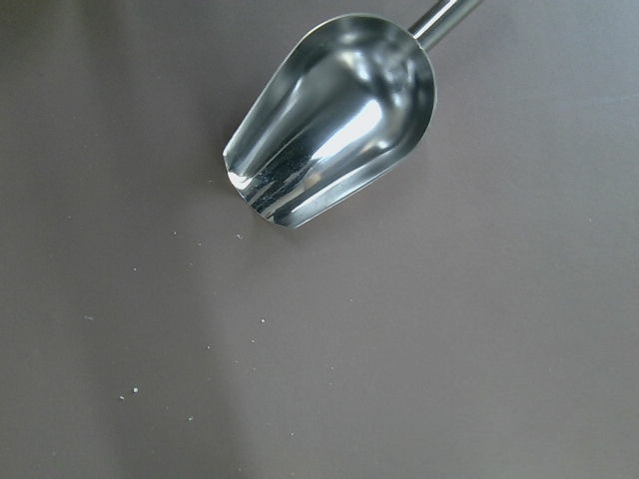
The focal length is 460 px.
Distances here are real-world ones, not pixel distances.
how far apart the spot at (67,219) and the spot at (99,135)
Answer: 61 mm
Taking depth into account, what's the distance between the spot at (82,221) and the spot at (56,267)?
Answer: 37 mm
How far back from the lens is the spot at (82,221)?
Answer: 315 mm
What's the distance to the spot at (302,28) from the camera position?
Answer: 315 mm
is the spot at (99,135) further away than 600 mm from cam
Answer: nope
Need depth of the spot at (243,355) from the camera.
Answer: 329 mm
